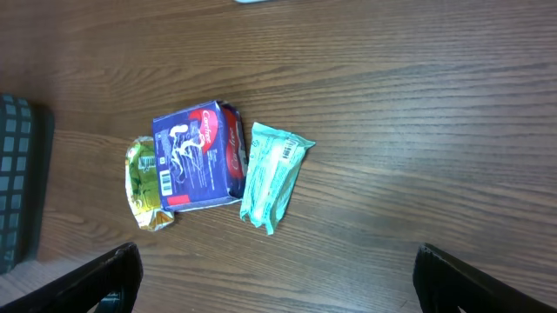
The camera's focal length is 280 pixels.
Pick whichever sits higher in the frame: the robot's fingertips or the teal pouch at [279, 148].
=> the teal pouch at [279, 148]
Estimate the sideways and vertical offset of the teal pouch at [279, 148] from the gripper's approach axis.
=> 0.3 cm right; 6.6 cm down
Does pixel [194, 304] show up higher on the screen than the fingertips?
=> no
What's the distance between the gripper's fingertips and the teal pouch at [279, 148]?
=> 25.8 cm
